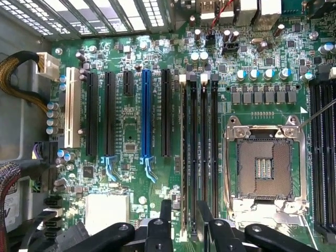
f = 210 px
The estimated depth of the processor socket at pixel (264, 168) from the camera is 201 mm.
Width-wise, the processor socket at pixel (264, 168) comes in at 49 mm.
